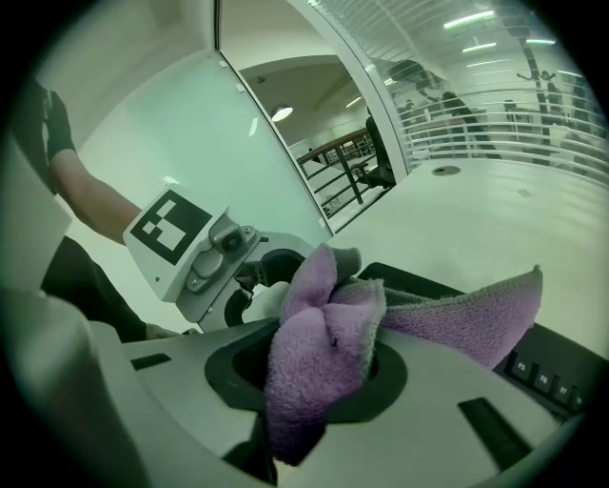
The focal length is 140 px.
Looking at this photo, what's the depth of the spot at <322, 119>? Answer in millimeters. The spot at <322, 119> sits about 2979 millimeters away.
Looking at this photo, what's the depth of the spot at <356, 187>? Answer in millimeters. The spot at <356, 187> sits about 1684 millimeters away.
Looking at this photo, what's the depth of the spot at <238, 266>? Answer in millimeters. The spot at <238, 266> sits about 117 millimeters away.
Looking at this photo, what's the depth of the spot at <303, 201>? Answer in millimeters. The spot at <303, 201> sits about 1256 millimeters away.
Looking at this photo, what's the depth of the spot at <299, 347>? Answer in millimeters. The spot at <299, 347> sits about 68 millimeters away.
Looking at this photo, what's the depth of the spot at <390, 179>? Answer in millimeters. The spot at <390, 179> sits about 1100 millimeters away.
